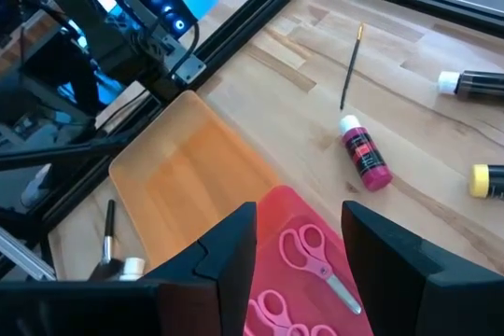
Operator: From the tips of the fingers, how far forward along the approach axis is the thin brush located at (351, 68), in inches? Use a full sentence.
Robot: Depth-wise, along the approach, the thin brush located at (351, 68) lies in front of the fingers by 15 inches.
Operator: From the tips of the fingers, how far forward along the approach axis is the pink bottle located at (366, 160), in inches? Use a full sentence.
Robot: Depth-wise, along the approach, the pink bottle located at (366, 160) lies in front of the fingers by 9 inches.
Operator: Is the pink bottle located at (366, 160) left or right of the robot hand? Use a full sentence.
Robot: The pink bottle located at (366, 160) is positioned to the gripper's right.
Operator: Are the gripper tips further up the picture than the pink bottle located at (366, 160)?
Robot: No.
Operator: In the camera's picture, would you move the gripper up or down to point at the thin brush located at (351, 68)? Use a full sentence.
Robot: In my own camera frame, to point at the thin brush located at (351, 68) I have to go up.
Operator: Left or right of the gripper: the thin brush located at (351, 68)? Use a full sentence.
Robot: With the gripper as reference, the thin brush located at (351, 68) sits to the right.
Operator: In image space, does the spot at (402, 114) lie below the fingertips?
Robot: No.
